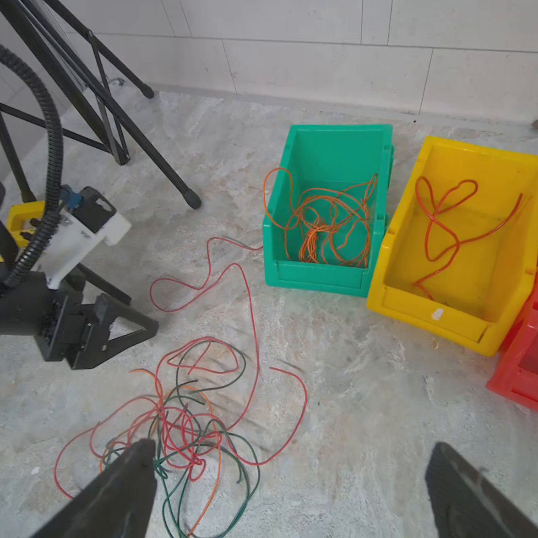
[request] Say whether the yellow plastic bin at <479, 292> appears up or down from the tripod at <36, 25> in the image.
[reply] down
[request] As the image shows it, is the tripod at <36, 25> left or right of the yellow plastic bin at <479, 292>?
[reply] left
